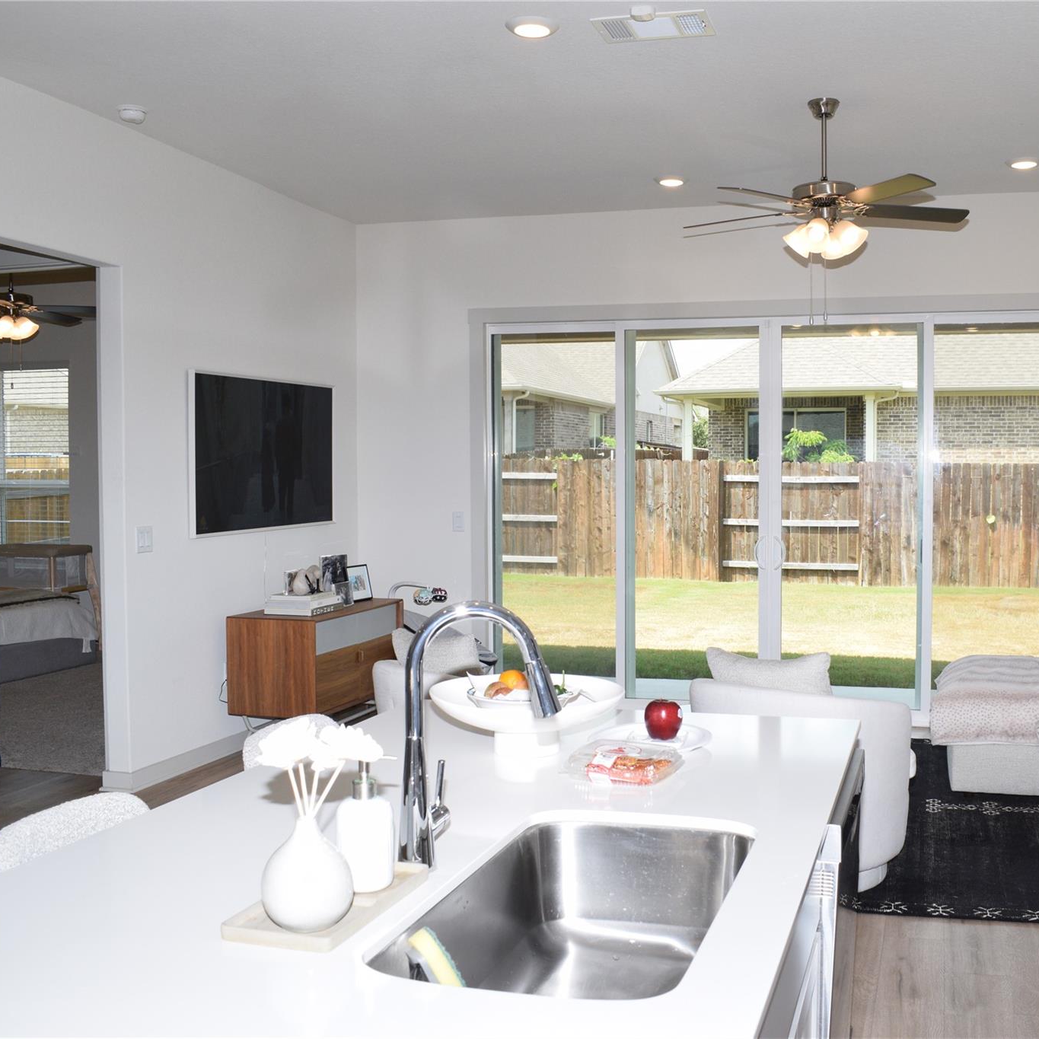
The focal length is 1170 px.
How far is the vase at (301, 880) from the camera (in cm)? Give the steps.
Opposite edges: (307, 814), (307, 933)
True span ≈ 16.7 cm
Span in the image = 933 − 814 = 119 px
Depth = focal length × true span / span in the image = 1170 × 16.7 / 119 = 164.2 cm
